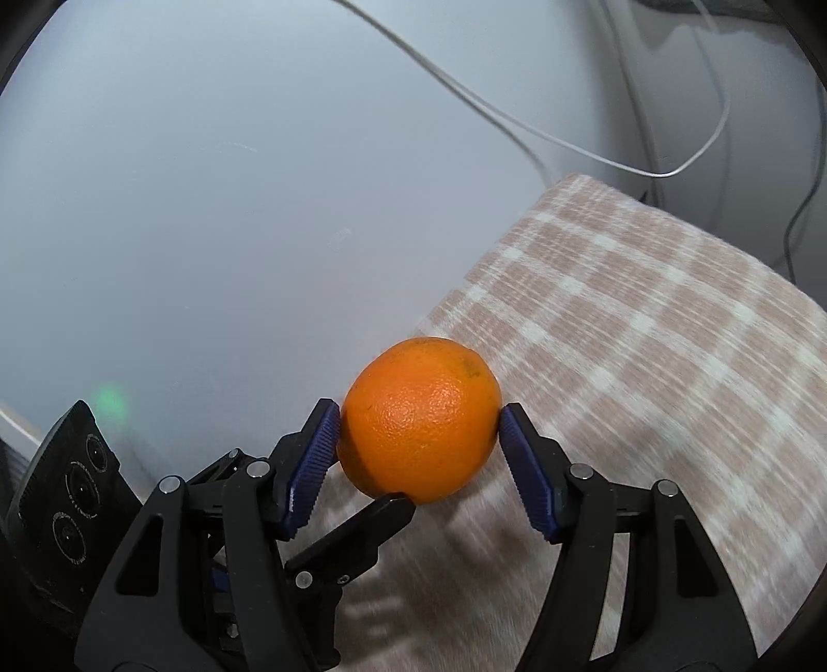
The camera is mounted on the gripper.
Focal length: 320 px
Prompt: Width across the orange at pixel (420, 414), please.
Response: Approx. 5.6 centimeters

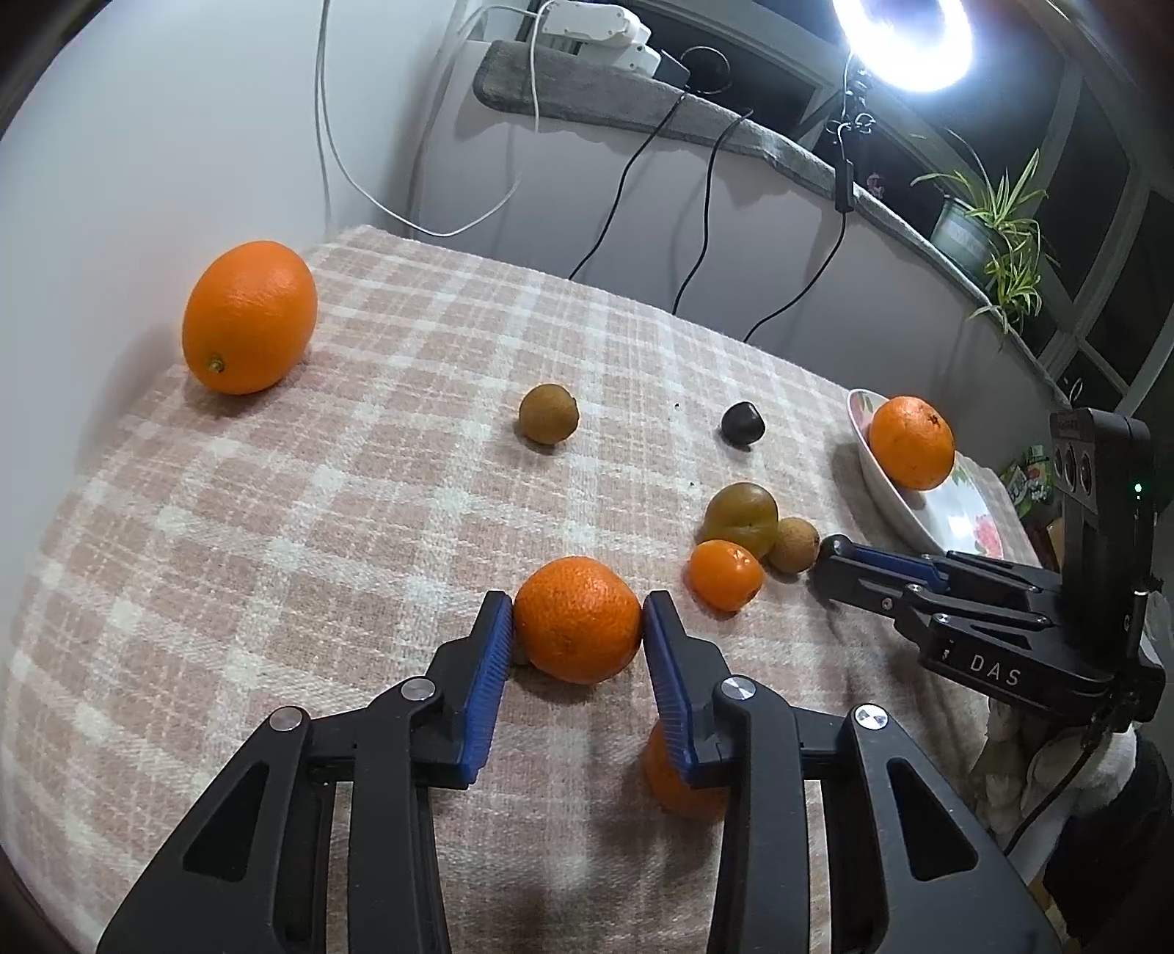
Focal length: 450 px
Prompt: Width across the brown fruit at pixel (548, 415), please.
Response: Approx. 2.5 centimeters

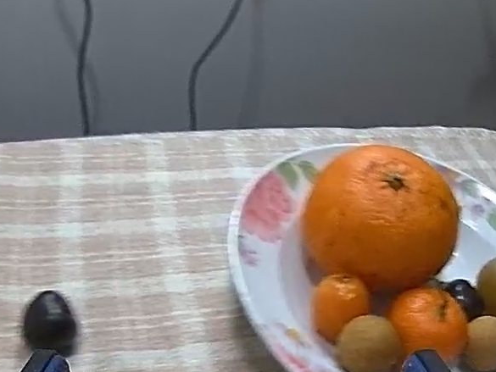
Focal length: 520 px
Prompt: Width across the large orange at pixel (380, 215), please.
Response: Approx. 6.7 centimeters

